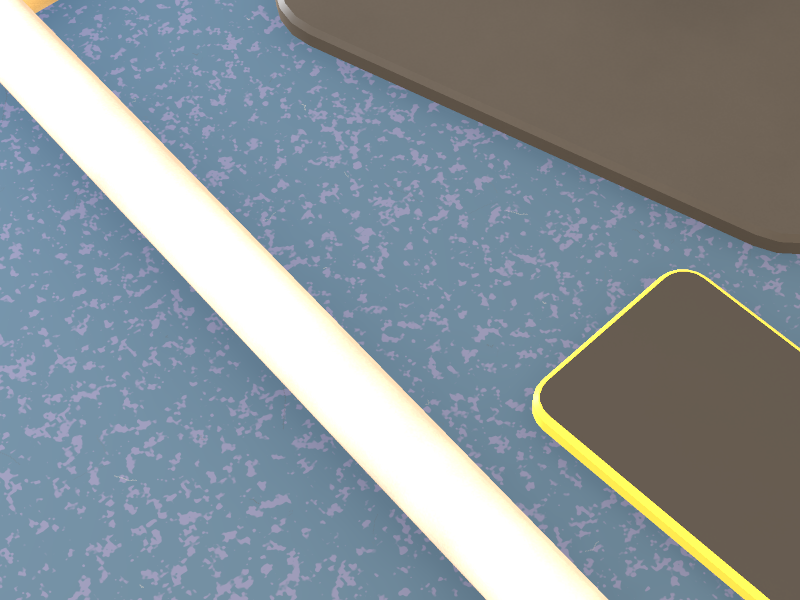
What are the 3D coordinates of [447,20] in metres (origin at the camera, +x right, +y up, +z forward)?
(0.016, 0.097, 0.695)

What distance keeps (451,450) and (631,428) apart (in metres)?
0.059

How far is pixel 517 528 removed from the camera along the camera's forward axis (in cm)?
56.7

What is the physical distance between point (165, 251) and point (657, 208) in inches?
6.37

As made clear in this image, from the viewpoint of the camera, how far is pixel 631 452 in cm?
60.0

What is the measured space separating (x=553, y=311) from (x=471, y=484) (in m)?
0.085

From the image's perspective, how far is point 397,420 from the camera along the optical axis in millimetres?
587

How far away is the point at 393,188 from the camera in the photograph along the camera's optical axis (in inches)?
26.24

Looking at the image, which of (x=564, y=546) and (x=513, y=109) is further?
(x=513, y=109)

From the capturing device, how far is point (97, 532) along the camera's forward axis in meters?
0.595

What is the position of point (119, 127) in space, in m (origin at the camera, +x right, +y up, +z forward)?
(-0.090, 0.056, 0.649)

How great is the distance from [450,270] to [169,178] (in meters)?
0.094

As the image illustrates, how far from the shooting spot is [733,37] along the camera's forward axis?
0.690 meters

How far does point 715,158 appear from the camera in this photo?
66.0 cm

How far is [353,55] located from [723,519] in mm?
211

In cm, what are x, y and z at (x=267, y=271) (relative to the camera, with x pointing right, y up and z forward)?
(-4.1, 0.9, 61.7)

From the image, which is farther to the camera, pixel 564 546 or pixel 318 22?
pixel 318 22

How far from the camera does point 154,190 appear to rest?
2.084 feet

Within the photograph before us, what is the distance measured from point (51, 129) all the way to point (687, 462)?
234 mm

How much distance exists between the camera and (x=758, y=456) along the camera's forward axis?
599 mm
